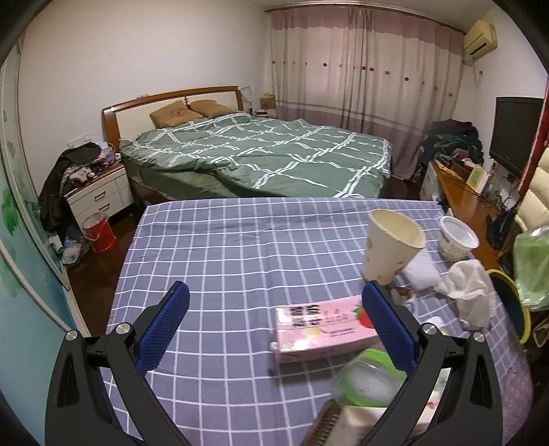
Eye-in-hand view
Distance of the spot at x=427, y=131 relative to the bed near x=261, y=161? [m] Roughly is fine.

About 2.5 metres

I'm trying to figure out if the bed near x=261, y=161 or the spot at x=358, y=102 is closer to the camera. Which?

The bed near x=261, y=161

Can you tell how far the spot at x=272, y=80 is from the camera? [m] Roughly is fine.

About 2.9 metres

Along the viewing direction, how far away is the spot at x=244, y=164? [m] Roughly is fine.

About 1.1 metres

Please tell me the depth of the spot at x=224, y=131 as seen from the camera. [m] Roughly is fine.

About 1.8 metres

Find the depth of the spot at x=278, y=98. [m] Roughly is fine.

About 3.0 metres

